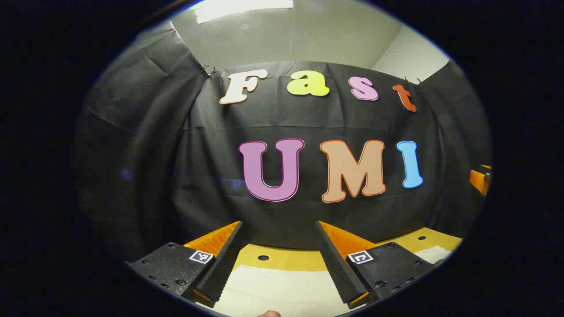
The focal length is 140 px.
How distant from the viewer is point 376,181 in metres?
0.539

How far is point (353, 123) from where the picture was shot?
585mm

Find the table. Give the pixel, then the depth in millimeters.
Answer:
(286,258), 538 millimeters

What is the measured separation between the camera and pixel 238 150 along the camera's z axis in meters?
0.664

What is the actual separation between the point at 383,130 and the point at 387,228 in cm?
57.7

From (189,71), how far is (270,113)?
0.767 meters

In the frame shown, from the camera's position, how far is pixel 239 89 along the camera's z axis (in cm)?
73.2

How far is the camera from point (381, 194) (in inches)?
20.83

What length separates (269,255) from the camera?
56.7 centimetres

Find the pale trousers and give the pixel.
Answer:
(282, 293)

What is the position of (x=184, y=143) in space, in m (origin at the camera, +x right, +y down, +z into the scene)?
(-0.567, -0.123, 0.689)

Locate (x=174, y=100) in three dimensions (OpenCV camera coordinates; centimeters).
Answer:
(-65.6, -43.0, 60.8)

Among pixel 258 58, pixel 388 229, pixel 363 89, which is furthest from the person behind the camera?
pixel 258 58

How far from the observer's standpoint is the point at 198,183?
0.667 metres

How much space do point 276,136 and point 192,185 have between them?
21.49 inches

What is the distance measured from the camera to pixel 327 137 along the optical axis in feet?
1.952

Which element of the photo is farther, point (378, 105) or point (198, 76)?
point (198, 76)

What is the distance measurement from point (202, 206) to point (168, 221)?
29.3cm
